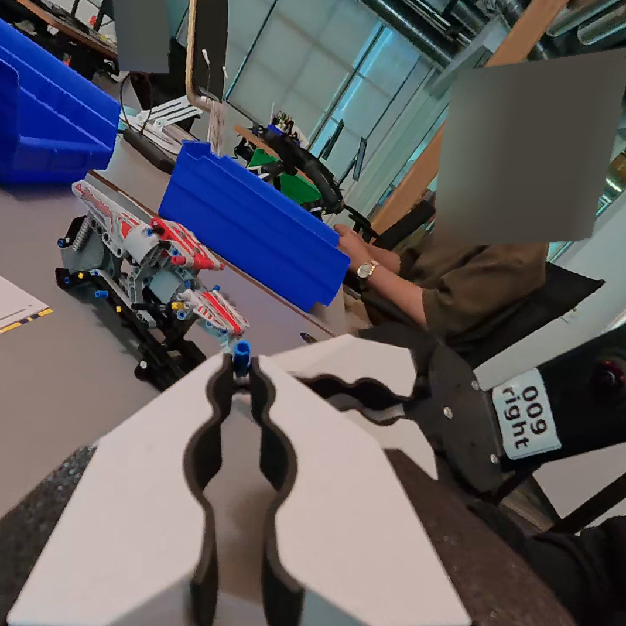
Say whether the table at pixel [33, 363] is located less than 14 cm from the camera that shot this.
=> No
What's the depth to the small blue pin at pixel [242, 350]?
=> Roughly 13.9 cm
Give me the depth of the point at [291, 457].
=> Roughly 9.1 cm
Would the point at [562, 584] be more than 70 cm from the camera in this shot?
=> No
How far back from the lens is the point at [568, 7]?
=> Roughly 410.0 cm
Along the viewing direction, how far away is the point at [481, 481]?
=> Roughly 22.4 cm
